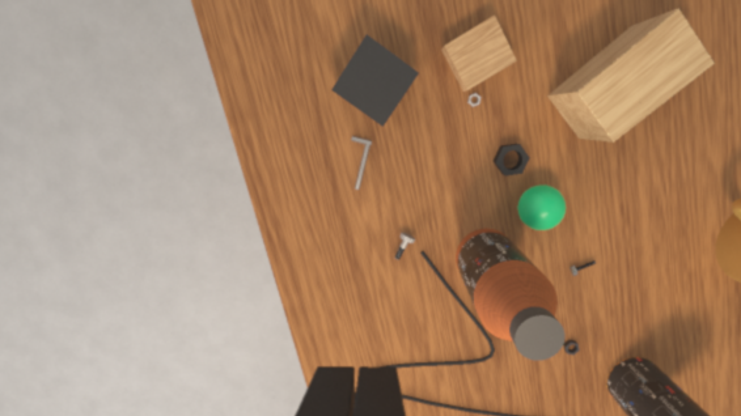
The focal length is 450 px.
If I'm looking through this camera, how far away is the block located at x=631, y=77 in centimeters? Just the number.
Answer: 32.8
If I'm looking through this camera, how far away is the nut located at x=519, y=165 in centimeters? Just the number.
Answer: 40.1
If I'm looking through this camera, how far away is the cube located at x=375, y=80 in centimeters? Just the number.
Answer: 34.8
If I'm looking through this camera, how far away is the bolt located at x=403, y=243 in centimeters? Just the number.
Answer: 42.1
If I'm looking through this camera, how far away is the ball in centimeters? Just the number.
Answer: 38.1
If I'm looking through this camera, how far away is the surface at x=694, y=107 in centimeters? Just the number.
Answer: 39.5
how far do the fingers have to go forward to get to the block located at x=478, y=54
In centimeters, please. Just the number.
Answer: 29.1
If the end effector travels 10 centimetres straight along where it's pointed, does it stop short of the hex key?
Answer: yes
